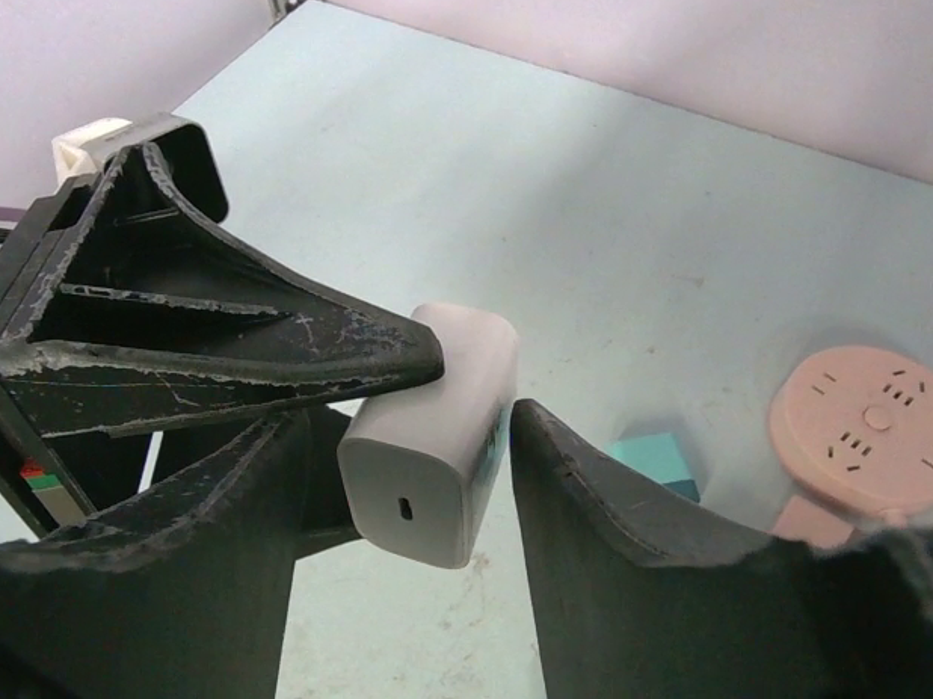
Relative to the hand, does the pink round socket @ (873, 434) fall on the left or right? right
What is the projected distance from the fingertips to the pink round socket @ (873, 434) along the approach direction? 0.111 metres
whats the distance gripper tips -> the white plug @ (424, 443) 0.026 metres
